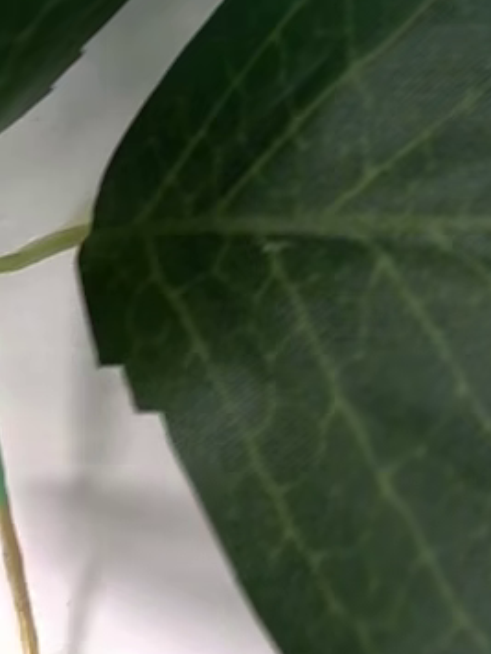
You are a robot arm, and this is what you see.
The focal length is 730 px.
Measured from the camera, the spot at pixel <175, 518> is 12cm away.
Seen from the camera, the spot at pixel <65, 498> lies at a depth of 13cm.
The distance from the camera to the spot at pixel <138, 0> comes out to 8cm.
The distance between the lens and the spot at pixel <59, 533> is 13cm.
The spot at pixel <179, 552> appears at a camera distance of 13cm.
